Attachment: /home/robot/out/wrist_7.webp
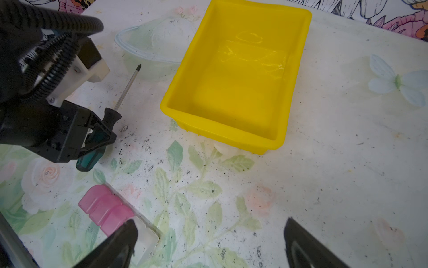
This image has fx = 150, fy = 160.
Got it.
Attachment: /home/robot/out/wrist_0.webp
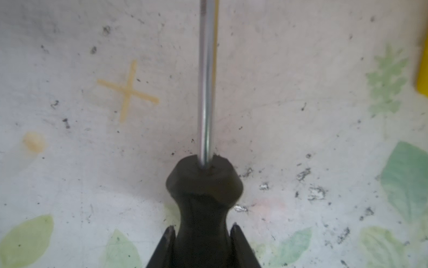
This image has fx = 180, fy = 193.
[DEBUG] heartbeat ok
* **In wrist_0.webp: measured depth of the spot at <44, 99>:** 4 in
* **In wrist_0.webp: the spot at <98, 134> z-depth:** 4 in
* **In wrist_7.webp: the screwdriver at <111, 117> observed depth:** 10 in
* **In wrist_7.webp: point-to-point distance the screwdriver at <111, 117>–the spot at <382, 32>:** 22 in
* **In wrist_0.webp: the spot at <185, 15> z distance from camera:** 4 in
